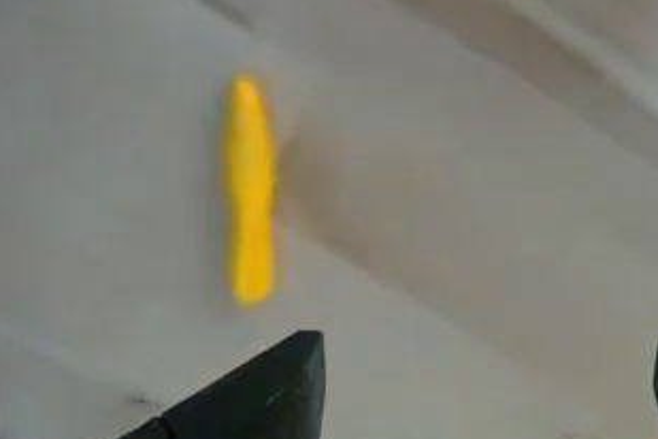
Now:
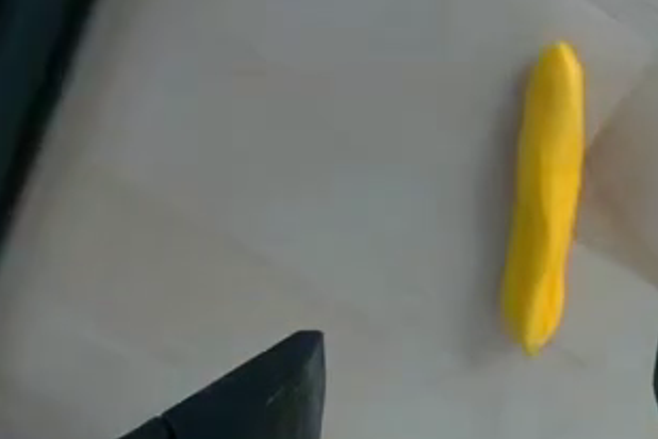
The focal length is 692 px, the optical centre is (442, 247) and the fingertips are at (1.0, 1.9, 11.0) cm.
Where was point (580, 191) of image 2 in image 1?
[275, 186]
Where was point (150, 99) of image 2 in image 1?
out of view
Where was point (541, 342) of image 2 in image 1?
[260, 298]
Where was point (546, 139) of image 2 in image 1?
[244, 146]
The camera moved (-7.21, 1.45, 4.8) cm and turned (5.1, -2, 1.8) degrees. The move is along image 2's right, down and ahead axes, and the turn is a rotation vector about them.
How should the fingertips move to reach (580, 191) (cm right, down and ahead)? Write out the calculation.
Match in image 1: (275, 186)
Lens distortion: small
Corrected for the turn = (275, 186) rotated by (-5.1, 2, -1.8) degrees = (300, 253)
Disparity in x = 300 − 580 = -280 px
Pixels from centre = 300 − 442 = -142 px
Depth = (focal length × move right − pixels from centre × move ahead) / disparity = (692 × (-7.21) − (-142) × 4.8) / (-280) = (-4989.32 − (-681.6)) / (-280) = -4307.72 / (-280) = 15.4 cm
Right of the camera = (x − centre x) × depth / focal length = (580 − 442) × 15.4 / 692 = 3.1 cm
Down from the camera = (y − centre y) × depth / focal length = (191 − 247) × 15.4 / 692 = -1.2 cm
From the fingertips = (right, down, depth) − fingertips = (3.1, -1.2, 15.4) − (1.0, 1.9, 11.0) = (2.1, -3.1, 4.4) cm
Between the fingers? no
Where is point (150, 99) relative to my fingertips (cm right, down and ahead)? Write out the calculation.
Match in image 1: out of view, so can't triangulate
Depth by eye ≈ 15.3 cm
Right of the camera = (x − centre x) × depth / focal length = (150 − 442) × 15.3 / 692 = -6.5 cm
Down from the camera = (y − centre y) × depth / focal length = (99 − 247) × 15.3 / 692 = -3.3 cm
From the fingertips = (right, down, depth) − fingertips = (-6.5, -3.3, 15.3) − (1.0, 1.9, 11.0) = (-7.5, -5.2, 4.3) cm
Between the fingers? no
